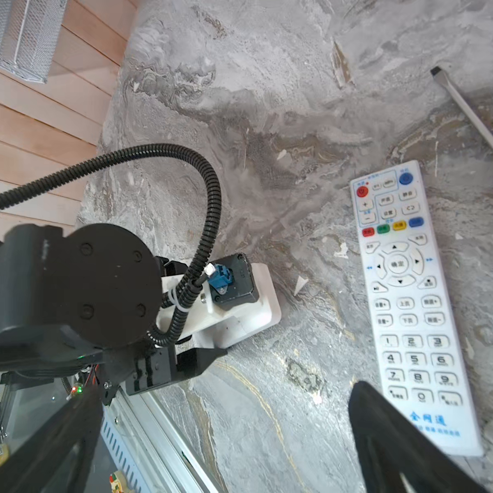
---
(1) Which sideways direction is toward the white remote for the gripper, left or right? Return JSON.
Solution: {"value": "right"}
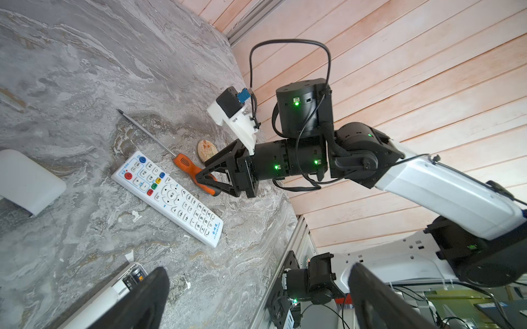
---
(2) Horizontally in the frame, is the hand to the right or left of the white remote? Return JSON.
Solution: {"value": "right"}
